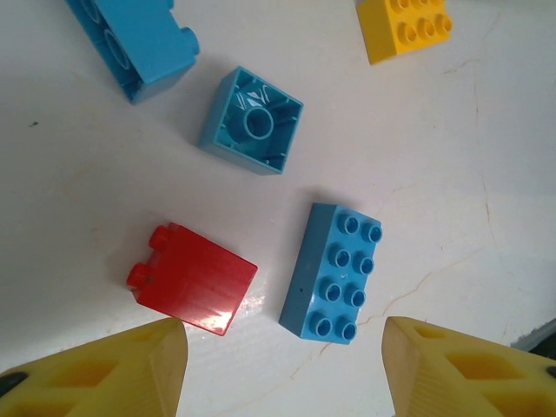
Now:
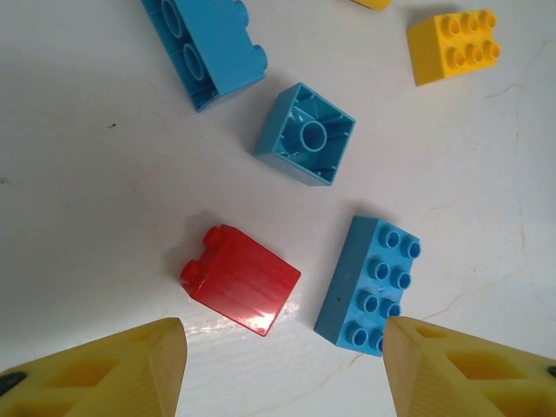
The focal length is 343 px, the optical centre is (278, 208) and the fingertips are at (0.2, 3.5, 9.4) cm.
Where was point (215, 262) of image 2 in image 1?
[162, 263]
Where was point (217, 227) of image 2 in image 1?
[164, 226]
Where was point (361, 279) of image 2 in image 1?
[322, 268]
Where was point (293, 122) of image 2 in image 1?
[237, 110]
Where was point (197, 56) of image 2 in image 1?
[118, 42]
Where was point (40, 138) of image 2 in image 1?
out of view
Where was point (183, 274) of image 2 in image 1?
[129, 278]
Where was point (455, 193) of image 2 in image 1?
[417, 172]
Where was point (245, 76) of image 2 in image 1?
[173, 62]
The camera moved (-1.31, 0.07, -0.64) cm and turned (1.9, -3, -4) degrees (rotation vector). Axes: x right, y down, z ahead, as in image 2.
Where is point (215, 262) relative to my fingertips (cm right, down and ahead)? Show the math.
Same point in image 1: (162, 263)
Lens distortion: small
With the camera's turn undone = (162, 263) rotated by (-1.9, 3, 4) degrees = (177, 266)
Parallax in x = 177 - 215 = -38 px
Pixels from centre = 177 - 278 = -101 px
Depth = (focal length × move right - pixels from centre × move ahead) / parallax = (343 × (-1.31) - (-101) × (-0.64)) / (-38) = (-449.33 - 64.64) / (-38) = -513.97 / (-38) = 13.5 cm
Right of the camera = (x - centre x) × depth / focal length = (215 - 278) × 13.5 / 343 = -2.5 cm
Down from the camera = (y - centre y) × depth / focal length = (262 - 208) × 13.5 / 343 = 2.1 cm
From the fingertips = (right, down, depth) - fingertips = (-2.5, 2.1, 13.5) - (0.2, 3.5, 9.4) = (-2.7, -1.4, 4.1) cm
Between the fingers? no
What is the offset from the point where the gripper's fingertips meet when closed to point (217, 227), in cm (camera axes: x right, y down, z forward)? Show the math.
Same point in image 1: (164, 226)
Lens distortion: small
With the camera's turn undone = (164, 226) rotated by (-1.9, 3, 4) degrees = (182, 230)
Parallax in x = 182 - 217 = -35 px
Pixels from centre = 182 - 278 = -96 px
Depth = (focal length × move right - pixels from centre × move ahead) / parallax = (343 × (-1.31) - (-96) × (-0.64)) / (-35) = (-449.33 - 61.44) / (-35) = -510.77 / (-35) = 14.6 cm
Right of the camera = (x - centre x) × depth / focal length = (217 - 278) × 14.6 / 343 = -2.6 cm
Down from the camera = (y - centre y) × depth / focal length = (227 - 208) × 14.6 / 343 = 0.8 cm
From the fingertips = (right, down, depth) - fingertips = (-2.6, 0.8, 14.6) - (0.2, 3.5, 9.4) = (-2.8, -2.7, 5.2) cm
Between the fingers? no
